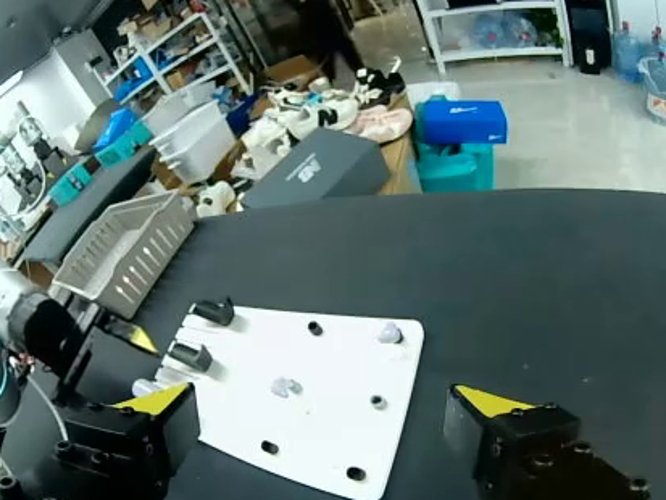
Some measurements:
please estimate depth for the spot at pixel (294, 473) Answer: Around 0.23 metres
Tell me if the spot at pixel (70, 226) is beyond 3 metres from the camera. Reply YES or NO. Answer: NO
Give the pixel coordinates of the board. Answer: (302, 407)
